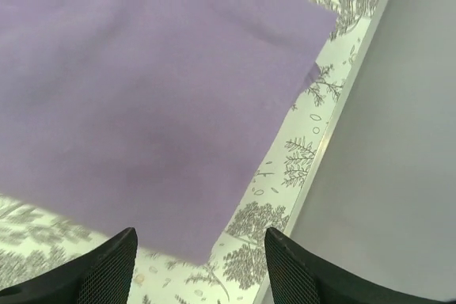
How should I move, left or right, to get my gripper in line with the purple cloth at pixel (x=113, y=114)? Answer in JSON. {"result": "left"}
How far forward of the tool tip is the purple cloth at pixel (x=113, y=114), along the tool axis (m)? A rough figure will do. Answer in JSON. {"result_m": 0.11}
